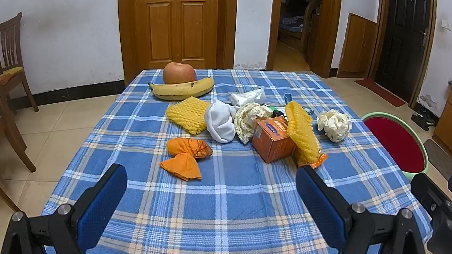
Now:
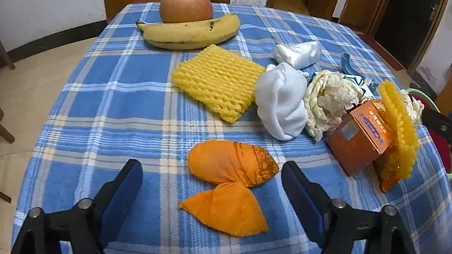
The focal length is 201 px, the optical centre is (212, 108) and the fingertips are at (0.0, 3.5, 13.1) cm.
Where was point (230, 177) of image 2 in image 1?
[184, 150]
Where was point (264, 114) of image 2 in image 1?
[207, 126]
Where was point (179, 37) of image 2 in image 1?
[172, 92]
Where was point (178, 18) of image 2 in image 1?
[173, 81]
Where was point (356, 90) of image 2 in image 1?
[266, 110]
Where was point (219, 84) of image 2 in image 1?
[190, 116]
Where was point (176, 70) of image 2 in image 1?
[168, 109]
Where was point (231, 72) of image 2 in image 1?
[198, 110]
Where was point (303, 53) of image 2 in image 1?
[249, 97]
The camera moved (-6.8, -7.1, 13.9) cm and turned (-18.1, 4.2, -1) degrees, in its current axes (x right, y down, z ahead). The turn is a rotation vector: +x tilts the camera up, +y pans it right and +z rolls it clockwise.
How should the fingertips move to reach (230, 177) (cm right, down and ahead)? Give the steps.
In image 1: (184, 150)
Lens distortion: small
Without the rotation = (184, 150) rotated by (18.1, -4.2, 1) degrees = (169, 85)
Disparity in y = 85 - 177 = -92 px
Pixels from centre = 85 - 108 = -23 px
Depth = (focal length × move down - pixels from centre × move ahead) / disparity = (201 × (-7.1) - (-23) × 13.9) / (-92) = (-1427.1 - (-319.7)) / (-92) = -1107.4 / (-92) = 12.0 cm
Right of the camera ≈ 1.1 cm
Down from the camera ≈ 4.4 cm
From the fingertips = (right, down, depth) - fingertips = (1.1, 4.4, 12.0) - (0.0, 3.5, 13.1) = (1.1, 0.9, -1.1) cm
Between the fingers? yes
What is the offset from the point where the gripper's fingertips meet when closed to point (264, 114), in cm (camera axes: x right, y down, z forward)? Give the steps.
In image 1: (207, 126)
Lens distortion: small
Without the rotation = (207, 126) rotated by (18.1, -4.2, 1) degrees = (192, 61)
Disparity in x = 192 - 264 = -72 px
Pixels from centre = 192 - 212 = -20 px
Depth = (focal length × move right - pixels from centre × move ahead) / disparity = (201 × (-6.8) - (-20) × 13.9) / (-72) = (-1366.8 - (-278)) / (-72) = -1088.8 / (-72) = 15.1 cm
Right of the camera = (x - centre x) × depth / focal length = (264 - 212) × 15.1 / 201 = 3.9 cm
Down from the camera = (y - centre y) × depth / focal length = (114 - 108) × 15.1 / 201 = 0.5 cm
From the fingertips = (right, down, depth) - fingertips = (3.9, 0.5, 15.1) - (0.0, 3.5, 13.1) = (3.9, -3.0, 2.0) cm
Between the fingers? no
